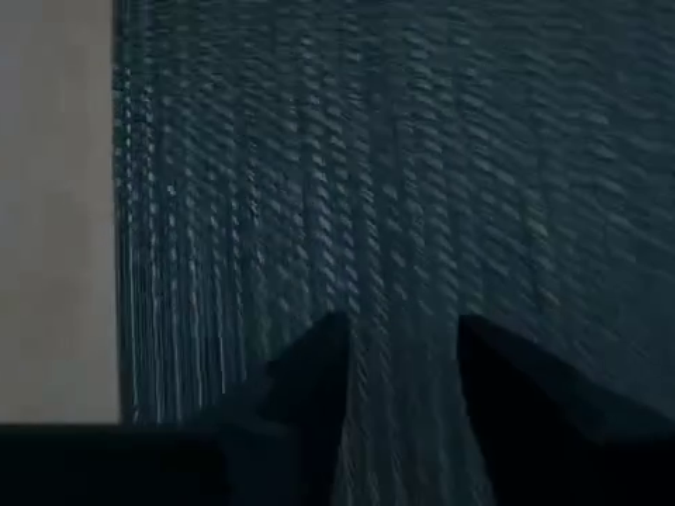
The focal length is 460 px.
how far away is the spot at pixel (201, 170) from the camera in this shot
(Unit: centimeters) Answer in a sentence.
The z-distance from the camera to the spot at pixel (201, 170) is 15.5 centimeters.
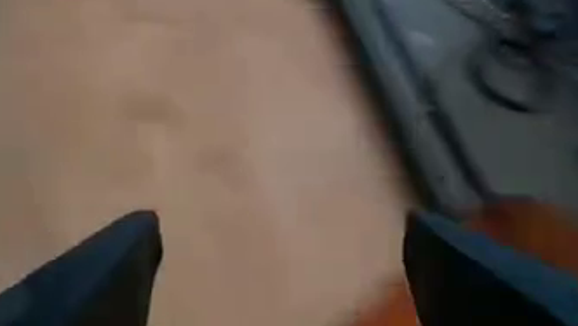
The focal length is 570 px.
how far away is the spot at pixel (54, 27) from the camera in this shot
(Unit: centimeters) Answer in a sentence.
The z-distance from the camera to the spot at pixel (54, 27) is 40.8 centimeters.
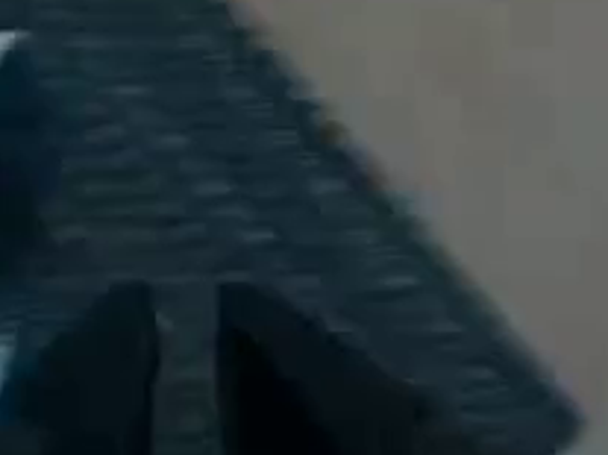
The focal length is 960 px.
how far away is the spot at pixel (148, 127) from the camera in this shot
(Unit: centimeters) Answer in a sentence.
The z-distance from the camera to the spot at pixel (148, 127) is 17.3 centimeters.
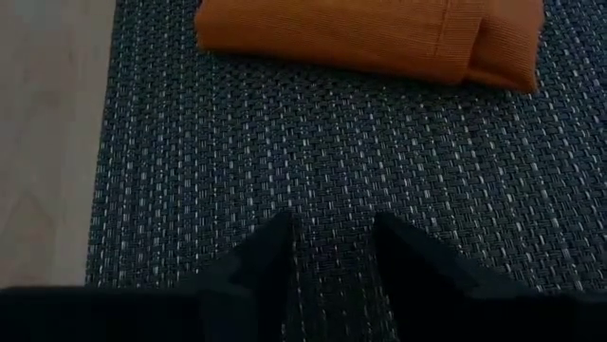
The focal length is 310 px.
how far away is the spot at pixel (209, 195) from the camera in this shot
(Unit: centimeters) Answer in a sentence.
The z-distance from the camera to the spot at pixel (209, 195) is 11.8 centimeters.
